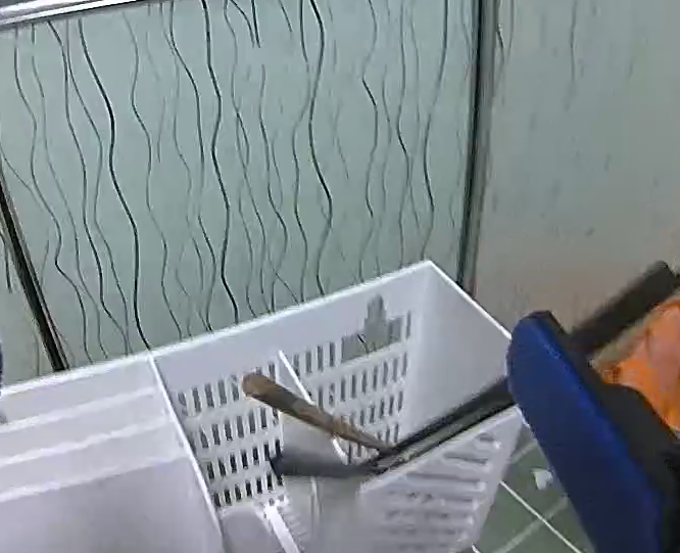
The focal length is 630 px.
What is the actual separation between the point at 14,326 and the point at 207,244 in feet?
0.713

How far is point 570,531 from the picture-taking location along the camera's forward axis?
36.9cm

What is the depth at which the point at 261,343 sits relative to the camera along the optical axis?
0.892 ft

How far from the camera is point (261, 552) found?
232 millimetres

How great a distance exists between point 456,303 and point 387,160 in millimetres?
327

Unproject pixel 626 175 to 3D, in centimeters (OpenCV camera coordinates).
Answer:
(34.7, -10.6, 69.4)

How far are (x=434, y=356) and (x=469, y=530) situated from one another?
9.7 cm

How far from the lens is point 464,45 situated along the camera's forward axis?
54.0 centimetres

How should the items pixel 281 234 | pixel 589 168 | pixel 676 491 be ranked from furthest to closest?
pixel 589 168, pixel 281 234, pixel 676 491

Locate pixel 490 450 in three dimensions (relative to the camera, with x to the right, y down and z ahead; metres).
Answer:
(0.065, 0.076, 0.259)

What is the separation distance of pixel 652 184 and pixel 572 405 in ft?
2.412

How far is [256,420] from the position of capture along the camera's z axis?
299mm

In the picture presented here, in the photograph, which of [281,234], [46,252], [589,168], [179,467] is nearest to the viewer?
[179,467]

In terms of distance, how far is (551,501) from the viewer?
38.9 cm

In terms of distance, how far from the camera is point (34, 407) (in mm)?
220

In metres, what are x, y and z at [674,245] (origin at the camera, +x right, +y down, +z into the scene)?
(0.484, -0.022, 0.819)

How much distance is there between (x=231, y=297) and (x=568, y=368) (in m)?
0.548

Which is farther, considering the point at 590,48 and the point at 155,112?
the point at 590,48

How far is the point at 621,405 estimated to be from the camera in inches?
3.52

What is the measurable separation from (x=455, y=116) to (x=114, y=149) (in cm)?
31.7

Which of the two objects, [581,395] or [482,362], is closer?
[581,395]

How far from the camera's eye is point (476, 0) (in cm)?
51.8
